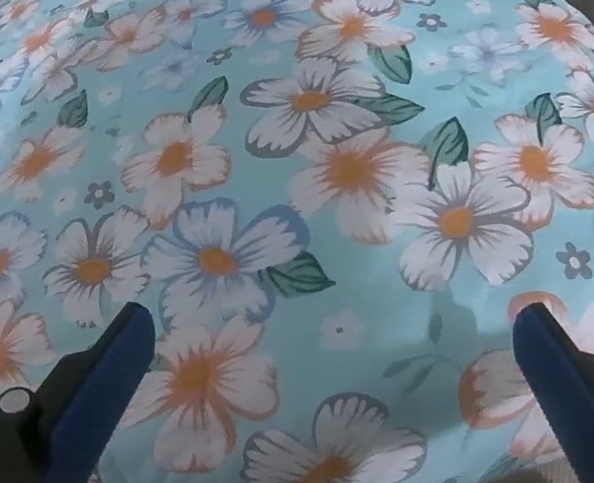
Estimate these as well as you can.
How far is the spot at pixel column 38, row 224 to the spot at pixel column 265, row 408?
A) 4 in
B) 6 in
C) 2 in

B

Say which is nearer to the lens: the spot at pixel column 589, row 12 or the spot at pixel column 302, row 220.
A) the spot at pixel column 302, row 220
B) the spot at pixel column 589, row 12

A

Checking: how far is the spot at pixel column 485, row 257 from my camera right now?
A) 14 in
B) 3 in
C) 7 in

C

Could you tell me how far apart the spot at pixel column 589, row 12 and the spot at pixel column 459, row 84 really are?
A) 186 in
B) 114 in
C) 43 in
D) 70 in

C

